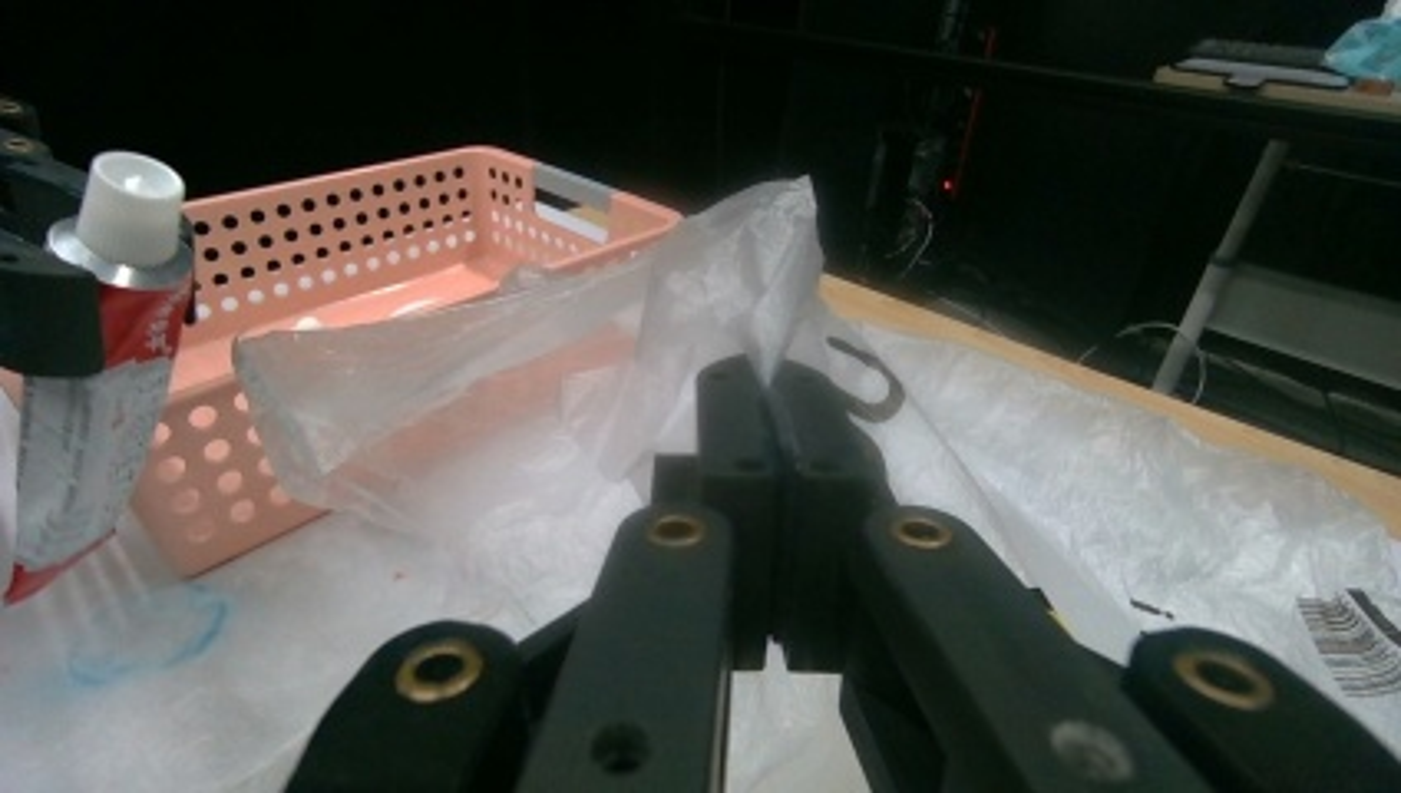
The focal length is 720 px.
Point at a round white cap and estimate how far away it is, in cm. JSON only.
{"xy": [133, 196], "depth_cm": 12.6}
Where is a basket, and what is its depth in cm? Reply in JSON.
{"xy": [358, 246], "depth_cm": 47.0}
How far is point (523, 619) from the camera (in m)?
0.27
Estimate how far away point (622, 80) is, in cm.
142.2
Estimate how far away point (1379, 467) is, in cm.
141.5
